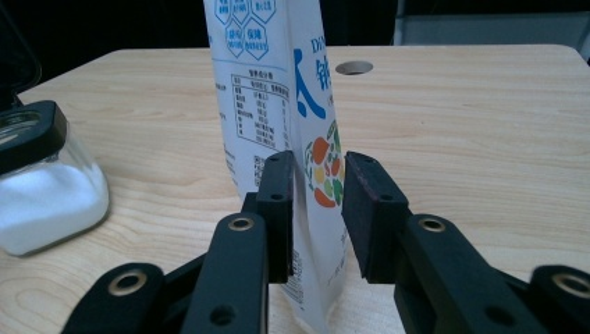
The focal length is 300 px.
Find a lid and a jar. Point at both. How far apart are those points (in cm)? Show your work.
Lid: pixel (18, 64), depth ≈ 22.7 cm
Jar: pixel (54, 189), depth ≈ 21.7 cm
Offset in the image plane ≈ 10.0 cm
Depth offset = 22.7 − 21.7 = 1.0 cm
Distance = √(offset in the image plane² + depth offset²) = √(10.0² + 1.0²) = 10.0 cm
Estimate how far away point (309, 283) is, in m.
0.129
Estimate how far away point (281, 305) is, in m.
0.163
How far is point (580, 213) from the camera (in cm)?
18.2
